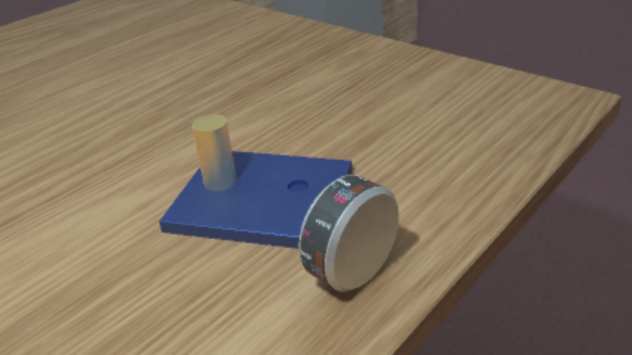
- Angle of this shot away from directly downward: 55°
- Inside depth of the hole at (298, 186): 0.5 centimetres
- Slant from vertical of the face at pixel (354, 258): 0°
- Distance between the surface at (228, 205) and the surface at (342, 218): 16.4 centimetres
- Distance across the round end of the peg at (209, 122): 3.1 centimetres
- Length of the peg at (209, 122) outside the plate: 6.6 centimetres
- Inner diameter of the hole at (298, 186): 2.0 centimetres
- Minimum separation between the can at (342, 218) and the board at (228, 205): 2.0 centimetres
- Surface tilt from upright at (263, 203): 90°
